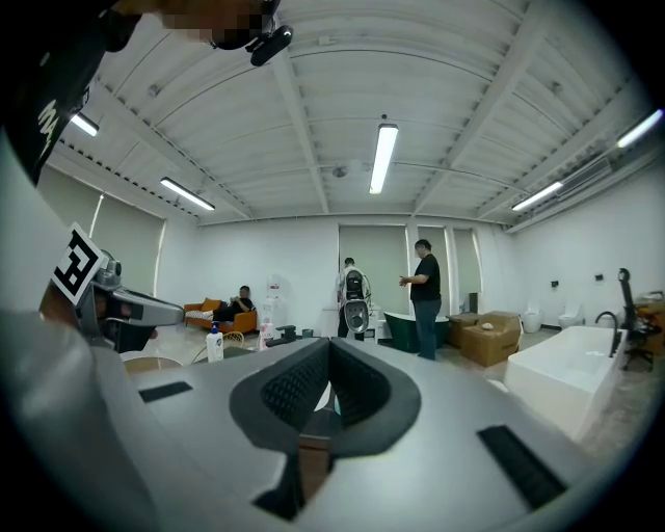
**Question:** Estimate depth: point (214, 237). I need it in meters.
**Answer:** 3.69 m

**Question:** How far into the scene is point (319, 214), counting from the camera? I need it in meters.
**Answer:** 3.31 m

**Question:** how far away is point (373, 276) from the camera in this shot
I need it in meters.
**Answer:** 3.31 m

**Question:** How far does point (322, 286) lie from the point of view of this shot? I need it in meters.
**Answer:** 3.28 m

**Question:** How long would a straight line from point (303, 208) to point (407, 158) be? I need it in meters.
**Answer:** 2.29 m

